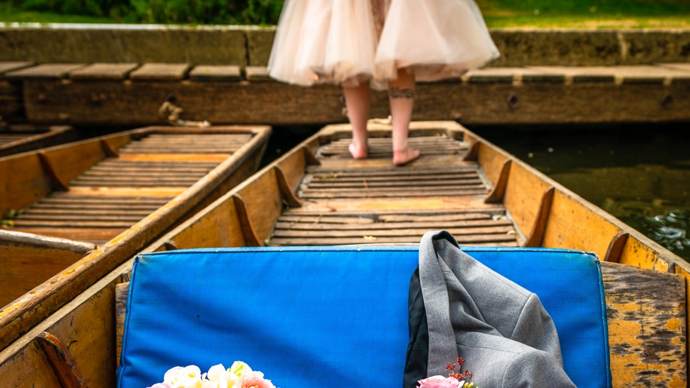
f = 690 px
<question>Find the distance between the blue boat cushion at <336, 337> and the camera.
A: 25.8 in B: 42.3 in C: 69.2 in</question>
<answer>B</answer>
